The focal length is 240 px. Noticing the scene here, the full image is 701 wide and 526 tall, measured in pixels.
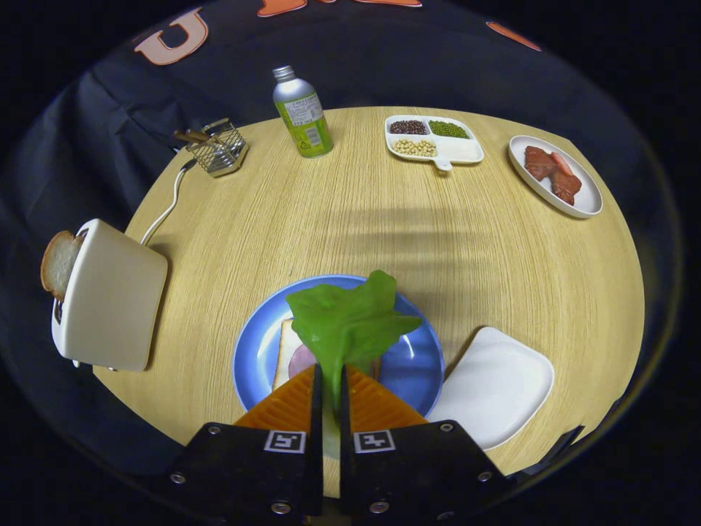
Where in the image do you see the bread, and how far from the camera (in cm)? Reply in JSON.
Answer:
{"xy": [285, 352], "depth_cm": 21.6}

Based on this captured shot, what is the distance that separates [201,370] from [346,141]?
1.598ft

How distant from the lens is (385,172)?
337 mm

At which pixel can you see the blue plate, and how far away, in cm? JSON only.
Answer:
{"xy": [412, 365], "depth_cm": 20.7}

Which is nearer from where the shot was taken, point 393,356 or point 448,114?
point 393,356

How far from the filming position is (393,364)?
0.699ft

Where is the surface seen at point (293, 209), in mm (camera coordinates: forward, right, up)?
(335, -82, 91)

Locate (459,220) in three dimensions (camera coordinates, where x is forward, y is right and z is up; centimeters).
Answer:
(28.1, 14.0, 6.3)

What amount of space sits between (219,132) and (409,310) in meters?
0.451

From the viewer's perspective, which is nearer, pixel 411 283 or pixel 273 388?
pixel 273 388

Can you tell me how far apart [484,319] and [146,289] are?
451 millimetres

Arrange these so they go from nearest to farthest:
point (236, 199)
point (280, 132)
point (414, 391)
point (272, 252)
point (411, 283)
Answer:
point (414, 391) < point (411, 283) < point (272, 252) < point (236, 199) < point (280, 132)

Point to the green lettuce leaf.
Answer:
(348, 321)

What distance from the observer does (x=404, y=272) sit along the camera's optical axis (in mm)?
265

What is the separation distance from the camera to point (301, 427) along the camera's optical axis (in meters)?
0.074

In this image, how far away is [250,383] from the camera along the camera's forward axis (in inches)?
8.36

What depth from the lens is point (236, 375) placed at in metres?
0.206

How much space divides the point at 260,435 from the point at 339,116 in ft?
1.942

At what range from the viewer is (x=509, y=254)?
250 millimetres

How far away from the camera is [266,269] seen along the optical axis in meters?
0.296
